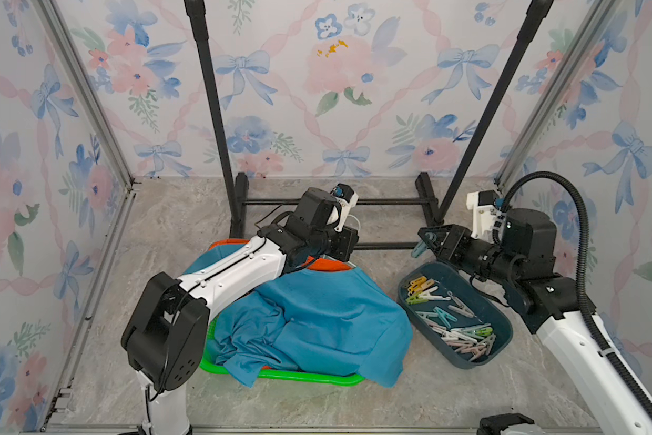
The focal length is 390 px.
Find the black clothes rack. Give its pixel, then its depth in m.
(431, 216), 1.108 m
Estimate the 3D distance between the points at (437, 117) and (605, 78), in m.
0.372
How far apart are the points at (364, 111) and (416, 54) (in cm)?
19.1
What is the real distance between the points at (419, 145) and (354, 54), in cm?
36.6
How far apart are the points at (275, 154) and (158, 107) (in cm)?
35.9
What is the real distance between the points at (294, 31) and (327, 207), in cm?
48.4
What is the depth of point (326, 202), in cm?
68.5
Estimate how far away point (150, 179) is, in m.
1.257
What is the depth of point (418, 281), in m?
0.980
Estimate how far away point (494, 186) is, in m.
1.252
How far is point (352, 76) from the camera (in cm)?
101.9
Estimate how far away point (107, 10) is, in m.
0.876
